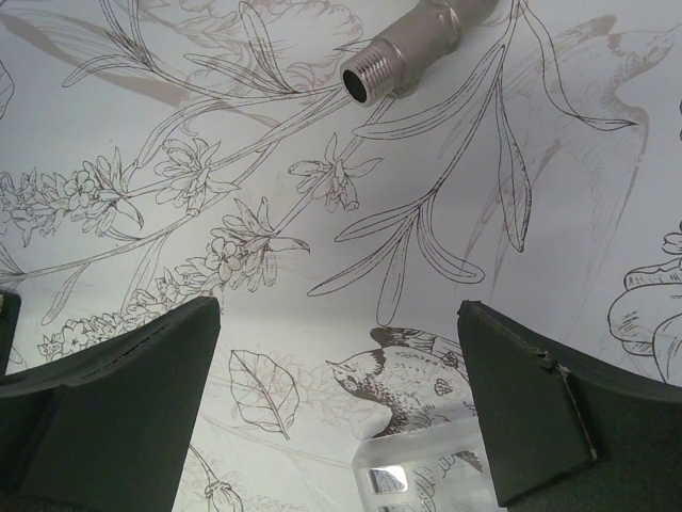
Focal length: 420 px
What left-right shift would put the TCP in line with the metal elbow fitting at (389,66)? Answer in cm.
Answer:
right: 2.3
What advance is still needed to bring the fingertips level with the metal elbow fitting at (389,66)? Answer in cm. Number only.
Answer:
8.1
